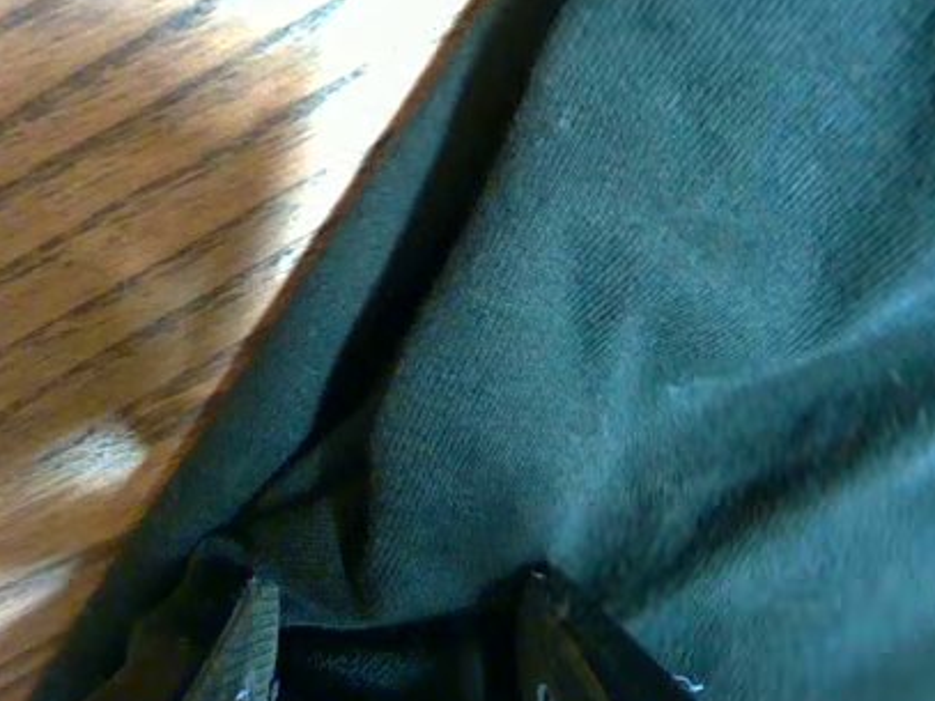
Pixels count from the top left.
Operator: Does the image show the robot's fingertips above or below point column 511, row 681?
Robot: above
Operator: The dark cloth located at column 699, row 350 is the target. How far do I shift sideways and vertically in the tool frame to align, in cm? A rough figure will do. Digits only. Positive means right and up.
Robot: [+4, +3]
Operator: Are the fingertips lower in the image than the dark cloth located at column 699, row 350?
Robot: yes
